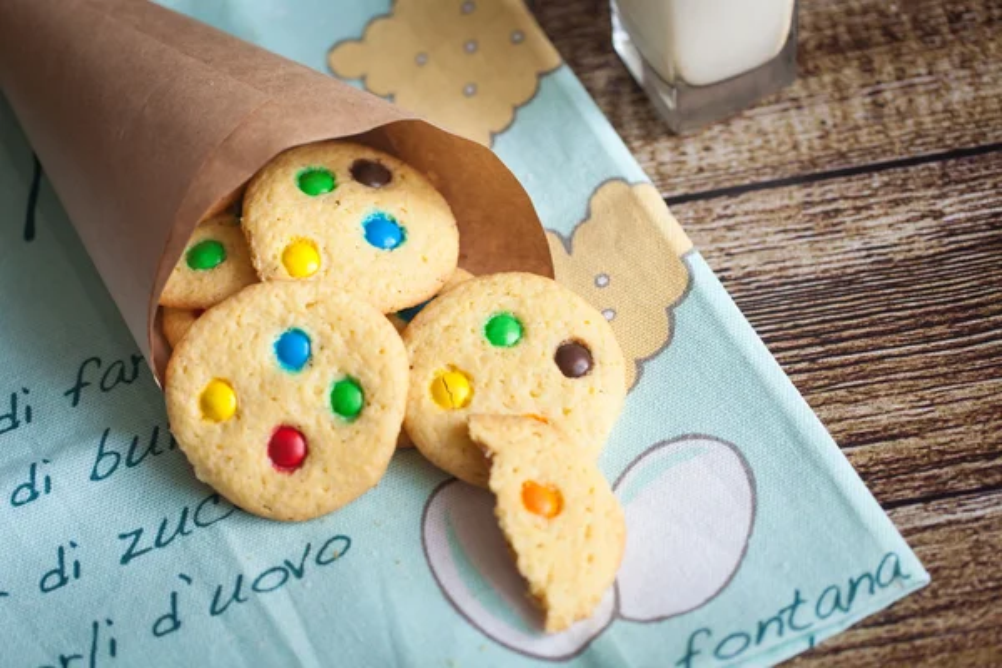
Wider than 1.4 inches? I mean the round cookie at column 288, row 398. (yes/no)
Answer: Yes
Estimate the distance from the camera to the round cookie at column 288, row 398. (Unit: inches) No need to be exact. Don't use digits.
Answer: Eighteen inches
